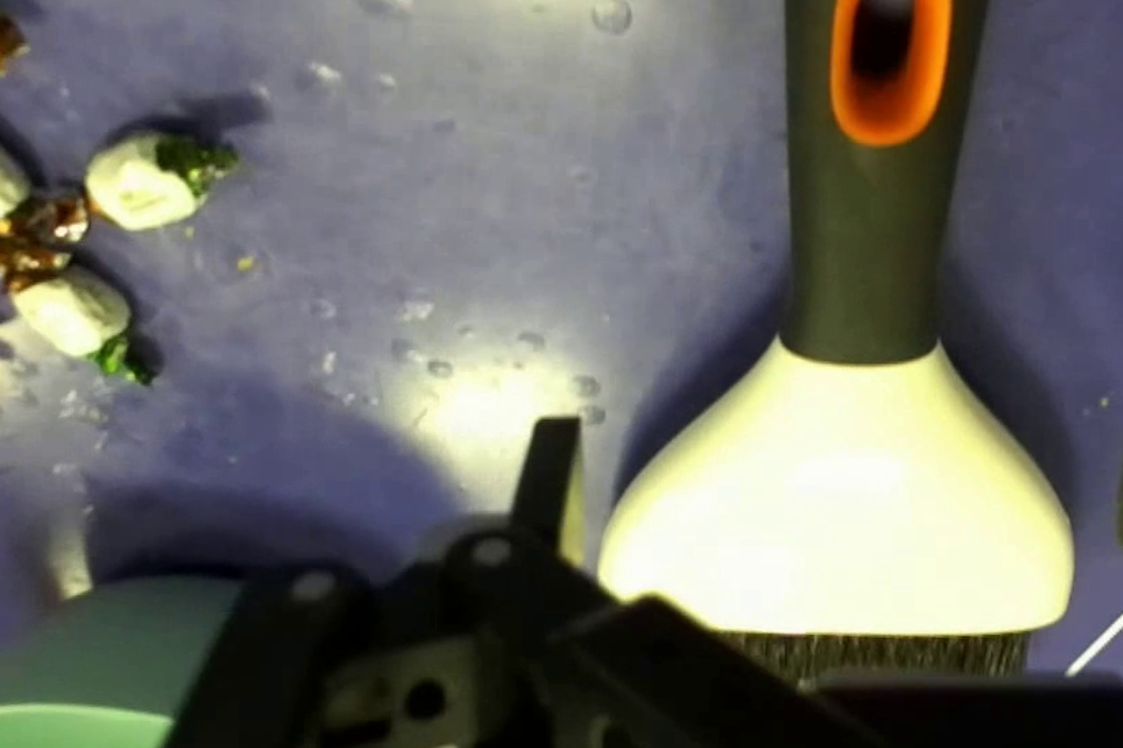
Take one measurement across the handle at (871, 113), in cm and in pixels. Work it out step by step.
Physical size ≈ 3.4 cm
Edge pixels: (788, 113), (966, 115)
Size in the image = √((966 - 788)² + (115 - 113)²) = 178 px
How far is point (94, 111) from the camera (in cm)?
23.3
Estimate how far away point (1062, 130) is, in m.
0.220
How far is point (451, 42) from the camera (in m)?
0.215
